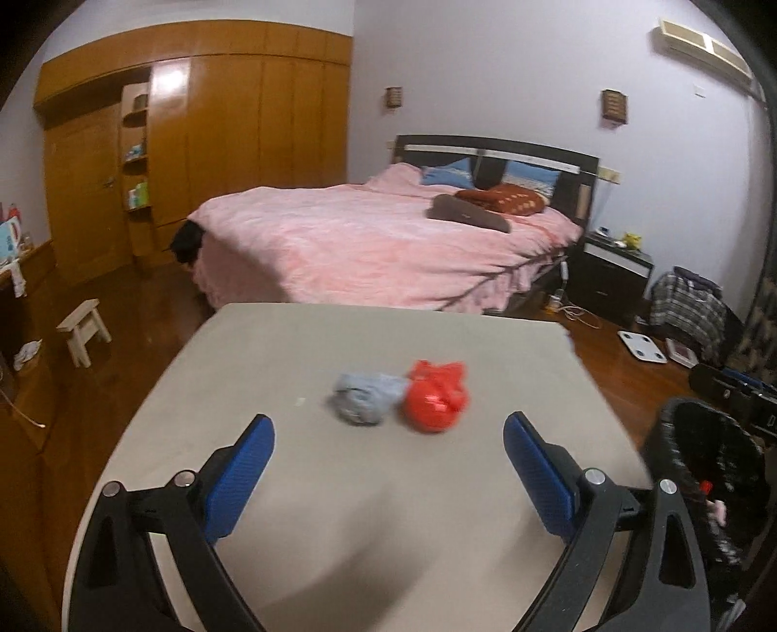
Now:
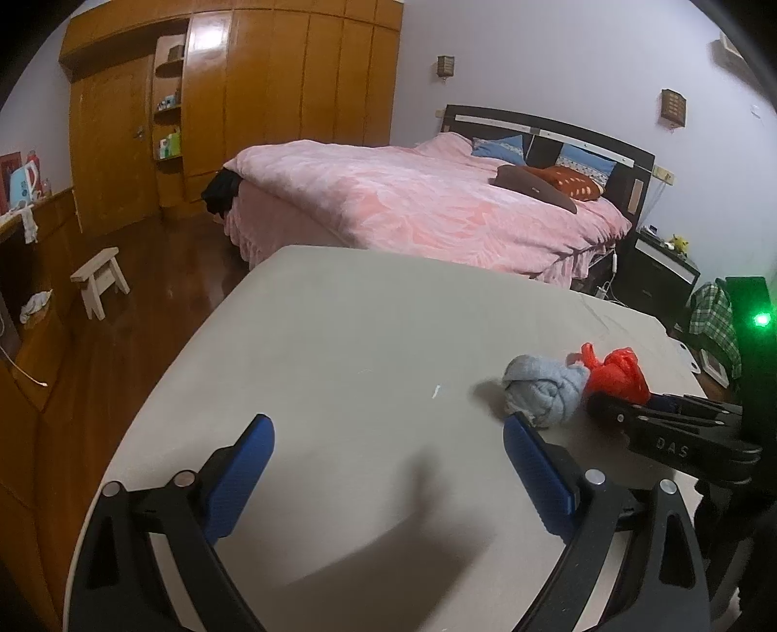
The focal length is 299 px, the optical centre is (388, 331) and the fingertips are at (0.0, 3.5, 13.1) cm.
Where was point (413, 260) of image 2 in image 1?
[325, 307]
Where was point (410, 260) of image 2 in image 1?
[322, 307]
